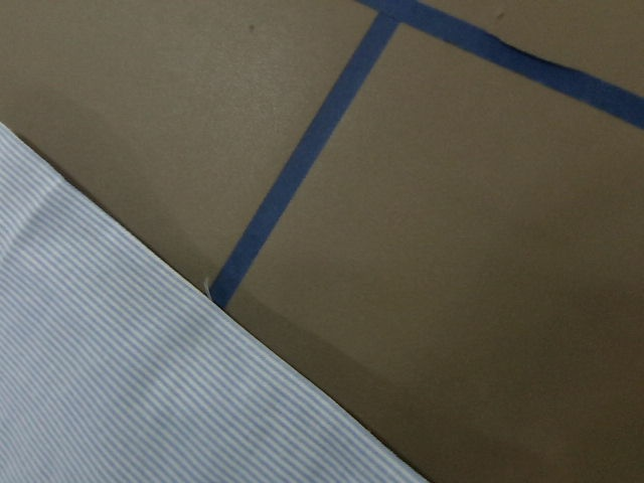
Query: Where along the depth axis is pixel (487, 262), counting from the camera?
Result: I'd estimate 16.4 centimeters.
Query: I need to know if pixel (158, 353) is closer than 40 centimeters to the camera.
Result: yes
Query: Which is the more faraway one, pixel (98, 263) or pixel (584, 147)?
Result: Pixel (98, 263) is further.
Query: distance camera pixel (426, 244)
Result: The depth is 17.0 centimeters.
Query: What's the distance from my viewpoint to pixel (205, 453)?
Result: Somewhere near 17.5 centimeters.
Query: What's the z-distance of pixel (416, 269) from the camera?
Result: The camera is 16.9 centimeters from pixel (416, 269).
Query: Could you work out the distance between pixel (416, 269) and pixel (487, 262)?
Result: Straight line: 2.5 centimeters.
